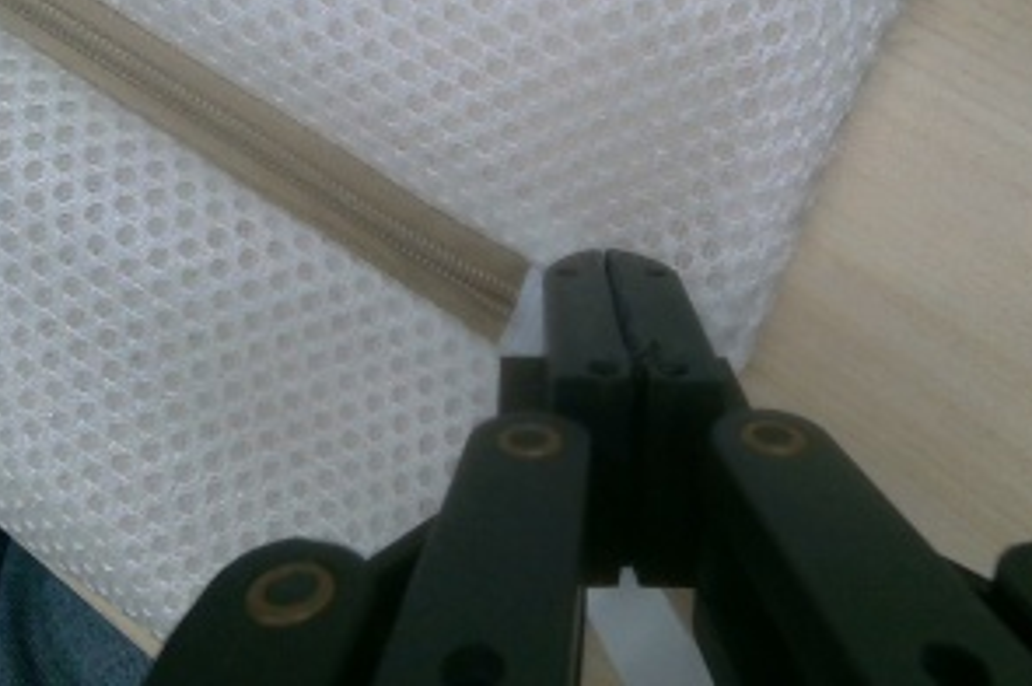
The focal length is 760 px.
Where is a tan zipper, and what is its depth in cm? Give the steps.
Pixel: (264, 148)
Endpoints: (135, 109), (173, 46)
Apparent span = √((173 - 135)² + (109 - 46)²) = 74 px
Real span ≈ 1.0 cm
Depth = focal length · real span / apparent span = 760 · 1.0 / 74 = 10.3 cm
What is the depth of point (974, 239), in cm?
10.3
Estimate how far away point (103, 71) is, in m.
0.110
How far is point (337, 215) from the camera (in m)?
0.102
